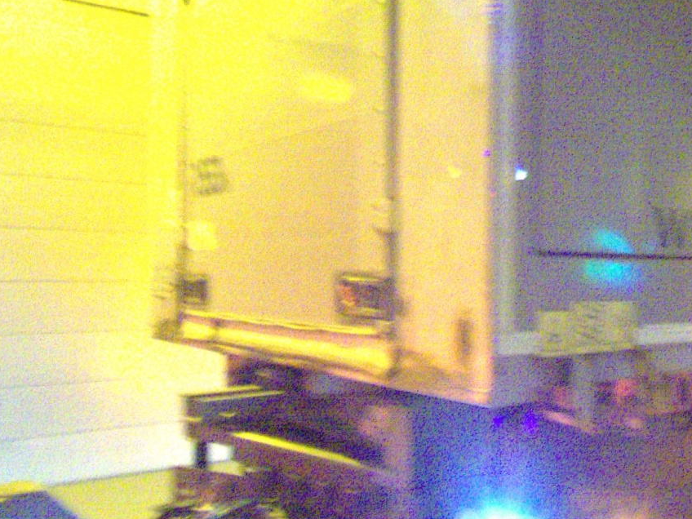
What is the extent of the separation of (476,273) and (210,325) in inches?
67.9

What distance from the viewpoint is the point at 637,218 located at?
228 cm

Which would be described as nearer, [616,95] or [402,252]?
[616,95]

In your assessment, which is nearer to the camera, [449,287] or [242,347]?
[449,287]

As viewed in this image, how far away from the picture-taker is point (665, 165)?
7.61 ft

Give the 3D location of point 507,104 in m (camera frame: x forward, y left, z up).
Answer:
(2.09, -0.42, 0.39)

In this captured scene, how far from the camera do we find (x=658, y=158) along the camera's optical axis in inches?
91.1

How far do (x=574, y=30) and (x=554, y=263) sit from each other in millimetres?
548

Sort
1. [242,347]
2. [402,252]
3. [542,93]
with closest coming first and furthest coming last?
1. [542,93]
2. [402,252]
3. [242,347]

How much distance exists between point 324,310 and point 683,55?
1353 mm

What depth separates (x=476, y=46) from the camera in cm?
197

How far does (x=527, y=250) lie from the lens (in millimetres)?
1979

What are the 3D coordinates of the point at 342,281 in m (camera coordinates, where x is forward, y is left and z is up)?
(2.52, 0.01, -0.07)

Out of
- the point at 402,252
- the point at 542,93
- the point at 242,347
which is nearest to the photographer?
the point at 542,93

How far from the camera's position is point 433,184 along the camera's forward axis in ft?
6.87

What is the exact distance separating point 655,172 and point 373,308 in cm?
92

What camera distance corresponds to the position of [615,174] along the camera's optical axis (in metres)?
2.08

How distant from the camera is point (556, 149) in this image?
6.54 ft

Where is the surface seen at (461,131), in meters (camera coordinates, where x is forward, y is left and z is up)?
(2.04, -0.29, 0.31)

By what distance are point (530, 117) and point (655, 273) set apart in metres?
0.71

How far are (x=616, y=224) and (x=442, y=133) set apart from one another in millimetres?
571

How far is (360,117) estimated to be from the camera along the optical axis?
7.98 ft

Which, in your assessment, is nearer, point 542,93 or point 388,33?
point 542,93
